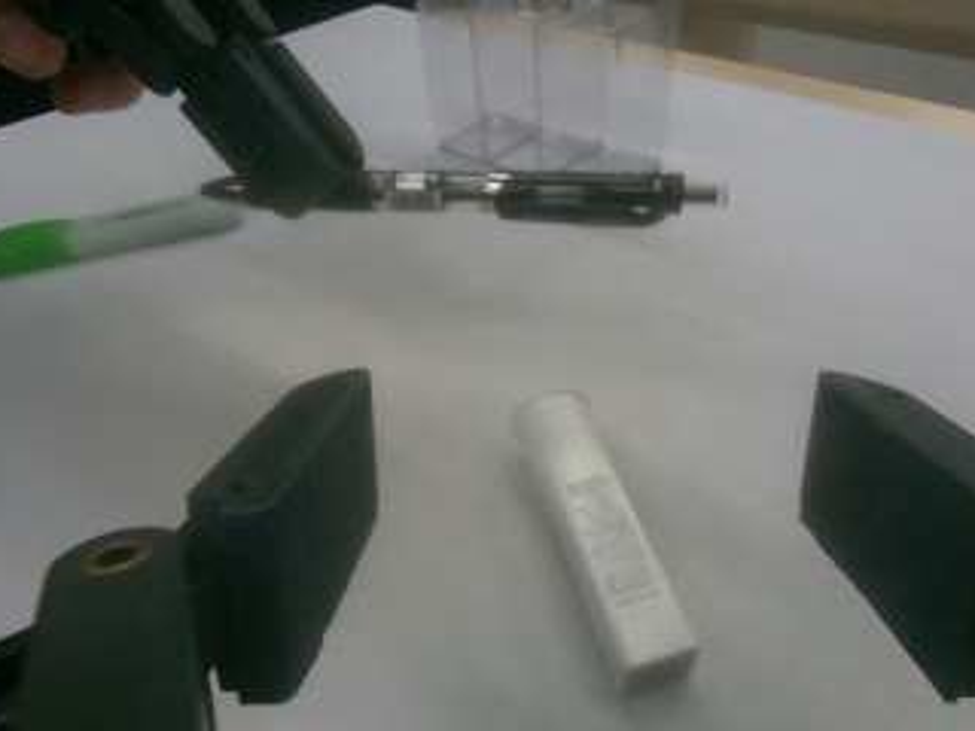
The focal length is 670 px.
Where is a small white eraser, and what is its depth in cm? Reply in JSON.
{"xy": [635, 610], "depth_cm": 16.1}
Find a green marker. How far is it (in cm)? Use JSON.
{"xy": [38, 245], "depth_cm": 31.7}
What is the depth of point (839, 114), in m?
0.417
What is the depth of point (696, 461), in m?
0.221
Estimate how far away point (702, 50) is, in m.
1.867
